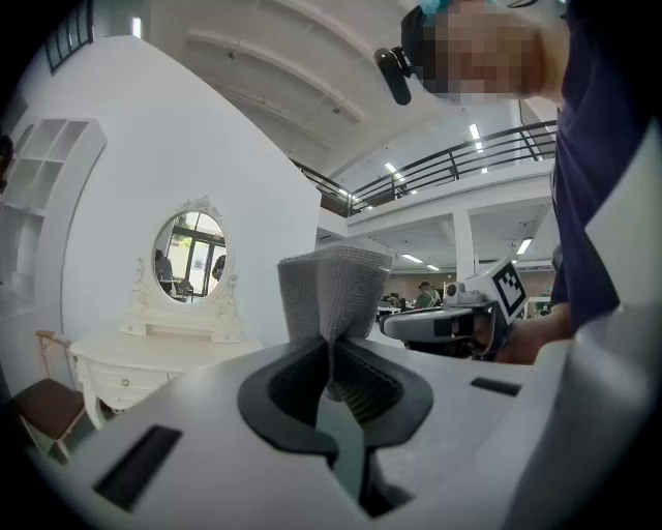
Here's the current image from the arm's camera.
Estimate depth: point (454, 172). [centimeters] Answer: 202.8 cm
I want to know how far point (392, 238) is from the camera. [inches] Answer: 160.3 in
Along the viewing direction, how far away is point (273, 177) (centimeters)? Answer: 111.3 cm
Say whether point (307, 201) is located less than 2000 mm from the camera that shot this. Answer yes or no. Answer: yes
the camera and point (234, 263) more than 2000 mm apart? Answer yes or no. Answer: no
